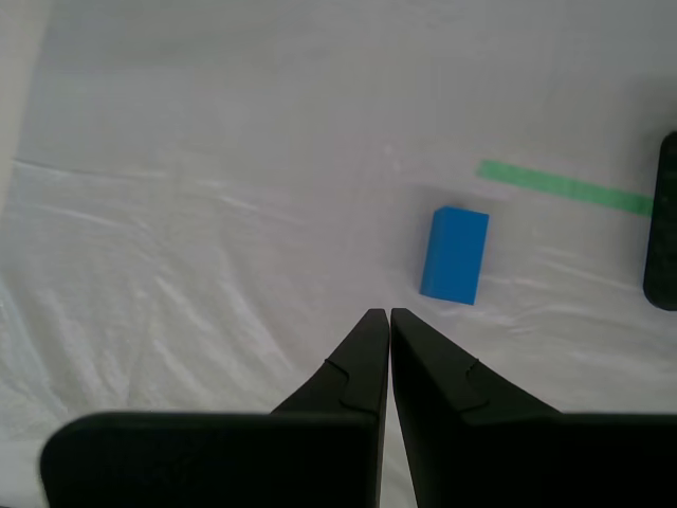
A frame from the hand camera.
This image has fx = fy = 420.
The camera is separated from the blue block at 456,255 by 0.356 m.
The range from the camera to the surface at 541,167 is 0.395 m.
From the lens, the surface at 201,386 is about 0.377 m away.
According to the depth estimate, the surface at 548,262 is 0.393 m from the camera.
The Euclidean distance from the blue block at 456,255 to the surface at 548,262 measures 0.106 m.
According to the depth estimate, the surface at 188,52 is 0.389 m from the camera.
